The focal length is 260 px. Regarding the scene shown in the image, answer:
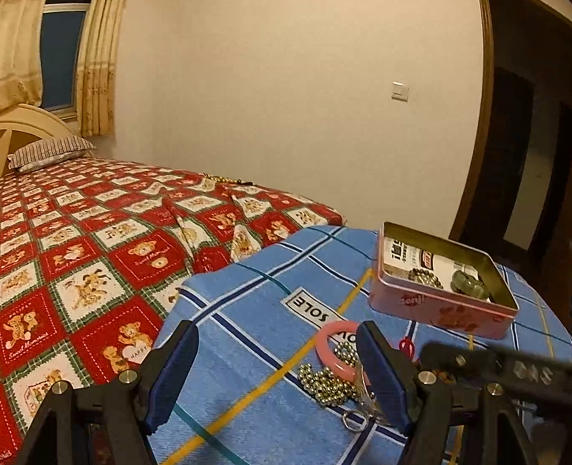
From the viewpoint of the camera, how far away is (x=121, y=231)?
0.342m

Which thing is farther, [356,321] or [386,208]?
[386,208]

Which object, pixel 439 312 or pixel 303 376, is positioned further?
pixel 439 312

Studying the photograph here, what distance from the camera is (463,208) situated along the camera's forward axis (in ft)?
3.776

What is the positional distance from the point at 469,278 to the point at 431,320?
11.7cm

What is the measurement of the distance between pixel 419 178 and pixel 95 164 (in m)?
1.600

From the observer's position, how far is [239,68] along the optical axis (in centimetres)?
143.5

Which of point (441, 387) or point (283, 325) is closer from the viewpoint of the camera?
point (441, 387)

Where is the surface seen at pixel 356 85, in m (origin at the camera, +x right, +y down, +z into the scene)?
(0.382, -0.798, 1.202)

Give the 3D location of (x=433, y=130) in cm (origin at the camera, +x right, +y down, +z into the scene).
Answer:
(75.9, -53.9, 110.5)

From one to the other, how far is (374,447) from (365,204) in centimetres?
137.9

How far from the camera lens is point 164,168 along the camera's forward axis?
2.738 feet

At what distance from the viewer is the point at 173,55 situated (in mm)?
1587

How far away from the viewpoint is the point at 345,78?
1.209m

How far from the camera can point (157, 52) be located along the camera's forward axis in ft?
5.368

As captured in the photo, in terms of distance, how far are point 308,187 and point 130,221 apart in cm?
123.7

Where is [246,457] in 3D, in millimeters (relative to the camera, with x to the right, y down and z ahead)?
(-22, 129, 106)

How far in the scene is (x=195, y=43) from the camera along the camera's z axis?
1477 mm

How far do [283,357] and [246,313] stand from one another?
51 millimetres

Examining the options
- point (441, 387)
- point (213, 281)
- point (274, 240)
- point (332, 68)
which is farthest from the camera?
point (332, 68)

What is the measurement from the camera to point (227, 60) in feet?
4.728

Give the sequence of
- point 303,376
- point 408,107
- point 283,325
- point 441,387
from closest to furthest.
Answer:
point 441,387 → point 303,376 → point 283,325 → point 408,107

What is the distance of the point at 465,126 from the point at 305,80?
90.4 cm
